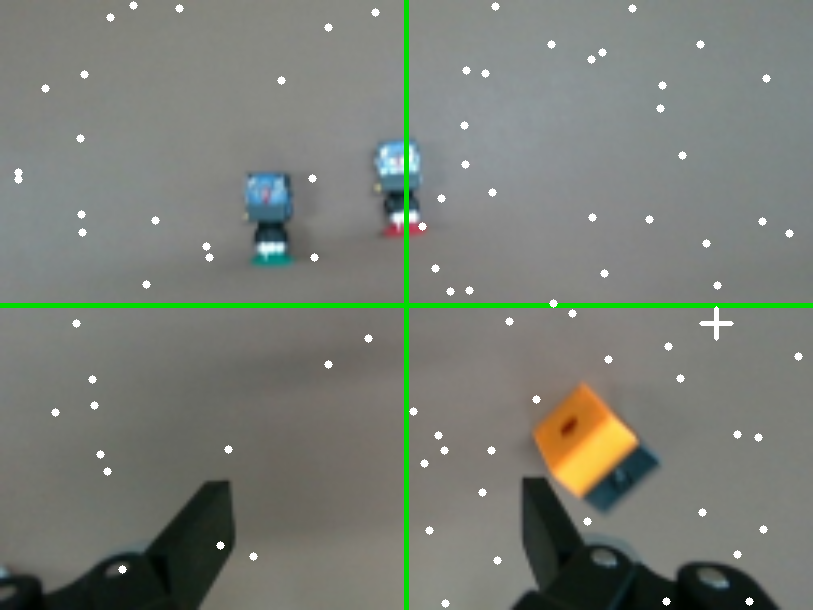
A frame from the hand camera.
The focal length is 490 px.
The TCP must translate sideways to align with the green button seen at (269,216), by 4.2 inches left.
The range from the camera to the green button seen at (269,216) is 16.5 inches.
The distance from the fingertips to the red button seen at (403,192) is 11.8 inches.
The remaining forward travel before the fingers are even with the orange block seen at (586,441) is 9.5 inches.
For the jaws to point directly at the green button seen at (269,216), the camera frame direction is up.
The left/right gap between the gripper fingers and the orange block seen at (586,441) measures 6.4 inches right.
